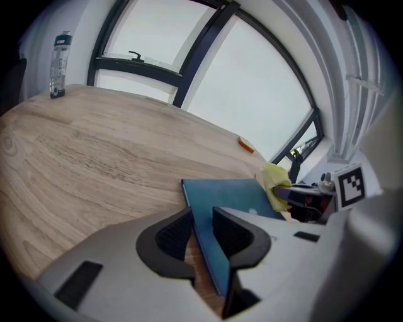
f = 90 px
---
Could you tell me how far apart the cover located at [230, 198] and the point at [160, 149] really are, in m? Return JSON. {"estimate_m": 0.155}
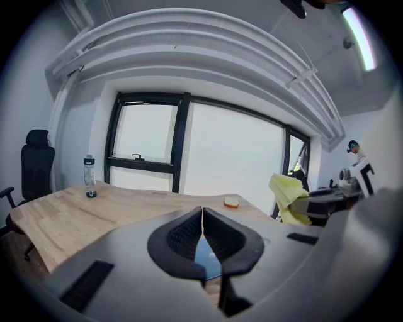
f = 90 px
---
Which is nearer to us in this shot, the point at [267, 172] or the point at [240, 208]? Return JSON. {"estimate": "point at [240, 208]"}
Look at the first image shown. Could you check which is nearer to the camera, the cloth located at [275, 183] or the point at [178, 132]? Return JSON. {"estimate": "cloth located at [275, 183]"}
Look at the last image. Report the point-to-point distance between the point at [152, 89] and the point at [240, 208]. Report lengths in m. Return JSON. {"estimate_m": 1.482}
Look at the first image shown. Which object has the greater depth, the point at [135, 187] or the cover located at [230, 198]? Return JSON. {"estimate": "cover located at [230, 198]"}
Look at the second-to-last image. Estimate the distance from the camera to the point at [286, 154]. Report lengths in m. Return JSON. {"estimate_m": 1.211}
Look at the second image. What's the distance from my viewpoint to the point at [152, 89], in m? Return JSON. {"estimate_m": 0.896}
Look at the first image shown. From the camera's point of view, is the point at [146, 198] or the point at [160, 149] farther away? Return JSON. {"estimate": "point at [160, 149]"}
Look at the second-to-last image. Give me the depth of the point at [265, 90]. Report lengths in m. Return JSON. {"estimate_m": 0.741}
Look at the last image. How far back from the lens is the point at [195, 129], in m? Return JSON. {"estimate_m": 1.114}
